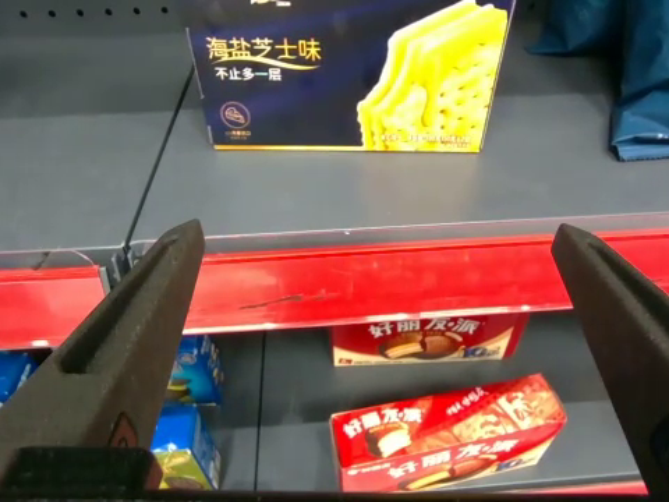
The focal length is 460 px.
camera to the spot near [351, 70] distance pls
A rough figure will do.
23 centimetres
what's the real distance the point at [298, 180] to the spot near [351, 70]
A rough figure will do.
6 centimetres
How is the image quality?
Well lit but slightly soft
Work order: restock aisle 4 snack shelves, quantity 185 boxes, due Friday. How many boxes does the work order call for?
The work order calls for 185 boxes.
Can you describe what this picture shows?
A gripper with two dark fingers faces grey store shelves with red edges, holding a dark blue cracker box above and red and blue snack packages below.
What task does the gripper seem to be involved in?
Picking or stocking packaged snacks on shelves
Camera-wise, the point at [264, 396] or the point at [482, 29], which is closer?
the point at [482, 29]
